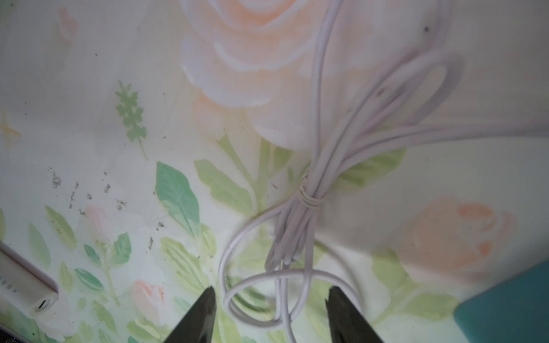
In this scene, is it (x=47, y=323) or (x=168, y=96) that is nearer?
(x=168, y=96)

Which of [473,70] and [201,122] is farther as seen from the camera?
[201,122]

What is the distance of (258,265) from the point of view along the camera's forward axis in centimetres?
13.7

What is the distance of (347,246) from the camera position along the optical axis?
4.66 inches

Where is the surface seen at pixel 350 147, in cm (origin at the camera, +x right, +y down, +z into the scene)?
(4.0, -1.1, 10.6)

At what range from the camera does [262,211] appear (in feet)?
0.421

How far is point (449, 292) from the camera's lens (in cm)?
10.9

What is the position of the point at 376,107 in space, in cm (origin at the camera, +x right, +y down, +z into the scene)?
(5.0, -2.9, 10.0)

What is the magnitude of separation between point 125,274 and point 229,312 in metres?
0.108

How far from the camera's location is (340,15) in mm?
97

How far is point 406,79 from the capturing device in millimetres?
95

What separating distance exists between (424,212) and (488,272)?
0.043m

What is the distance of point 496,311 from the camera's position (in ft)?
0.292

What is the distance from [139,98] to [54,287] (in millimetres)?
244

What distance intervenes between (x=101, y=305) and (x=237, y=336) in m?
0.155

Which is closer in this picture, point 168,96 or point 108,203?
point 168,96

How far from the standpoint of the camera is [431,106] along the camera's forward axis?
94mm
